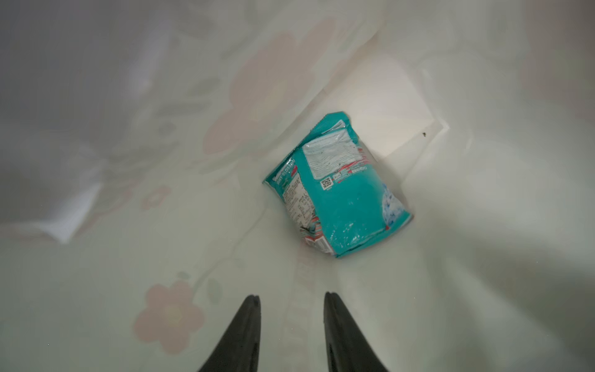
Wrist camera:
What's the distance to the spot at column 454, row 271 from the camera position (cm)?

It's about 17.3 centimetres away.

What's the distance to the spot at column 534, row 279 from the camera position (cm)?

It's about 14.4 centimetres away.

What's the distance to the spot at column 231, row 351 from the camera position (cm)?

It's about 6.3 centimetres away.

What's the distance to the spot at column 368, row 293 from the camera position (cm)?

It's about 21.2 centimetres away.

